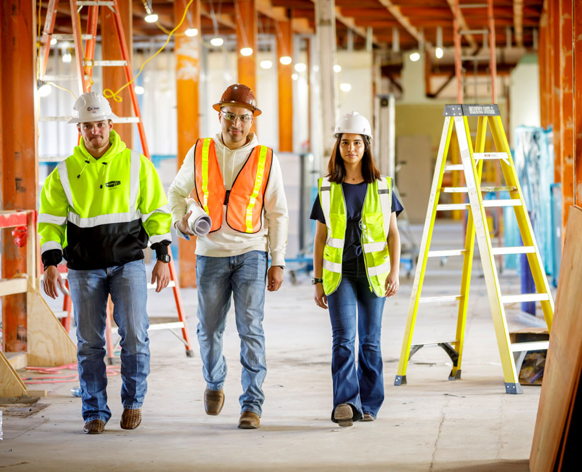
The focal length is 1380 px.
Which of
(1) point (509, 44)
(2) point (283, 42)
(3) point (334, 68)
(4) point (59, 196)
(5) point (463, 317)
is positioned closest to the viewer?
(4) point (59, 196)

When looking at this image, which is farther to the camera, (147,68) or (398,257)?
(147,68)

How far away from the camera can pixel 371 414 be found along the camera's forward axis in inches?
318

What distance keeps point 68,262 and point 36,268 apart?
3.62 metres

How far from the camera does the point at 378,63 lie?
124 feet

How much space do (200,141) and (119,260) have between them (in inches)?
37.6

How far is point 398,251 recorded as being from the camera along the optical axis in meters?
8.01

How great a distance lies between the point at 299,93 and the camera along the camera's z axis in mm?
32115

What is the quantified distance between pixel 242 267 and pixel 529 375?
278 centimetres

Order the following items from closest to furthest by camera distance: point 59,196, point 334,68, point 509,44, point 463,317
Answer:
point 59,196 → point 463,317 → point 334,68 → point 509,44

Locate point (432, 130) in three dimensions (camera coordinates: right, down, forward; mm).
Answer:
(4921, -3643, 47699)

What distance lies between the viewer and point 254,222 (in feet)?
26.1

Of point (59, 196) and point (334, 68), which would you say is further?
point (334, 68)

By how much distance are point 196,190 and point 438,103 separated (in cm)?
3351

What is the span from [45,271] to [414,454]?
2.30 meters

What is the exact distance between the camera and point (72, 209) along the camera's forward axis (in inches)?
304

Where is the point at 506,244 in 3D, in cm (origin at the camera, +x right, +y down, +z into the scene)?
(372, 14, 2371)

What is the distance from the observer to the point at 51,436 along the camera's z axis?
7766mm

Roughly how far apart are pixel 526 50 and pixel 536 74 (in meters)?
1.43

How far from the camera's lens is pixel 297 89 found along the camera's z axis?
31.6 meters

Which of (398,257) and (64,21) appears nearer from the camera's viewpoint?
(398,257)

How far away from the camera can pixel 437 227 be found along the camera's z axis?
4217 cm

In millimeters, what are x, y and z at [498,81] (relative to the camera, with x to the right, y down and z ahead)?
(5905, -4399, 39075)
